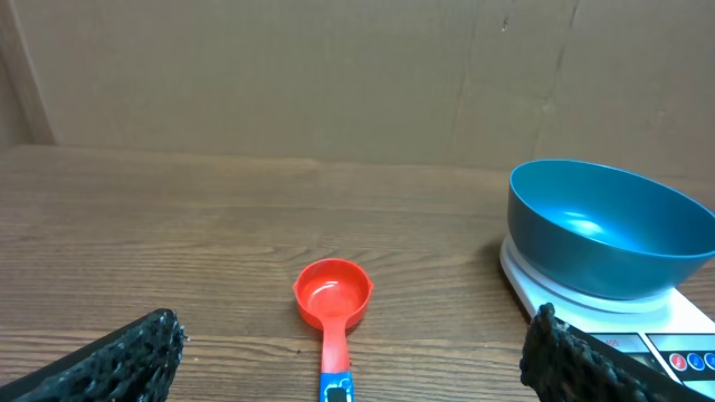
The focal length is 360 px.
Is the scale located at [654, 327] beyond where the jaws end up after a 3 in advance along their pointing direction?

yes

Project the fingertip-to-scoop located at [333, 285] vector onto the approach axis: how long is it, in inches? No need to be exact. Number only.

8

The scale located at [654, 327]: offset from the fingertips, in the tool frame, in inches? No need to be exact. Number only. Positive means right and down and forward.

(10, 6, 6)

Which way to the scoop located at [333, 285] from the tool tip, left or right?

left

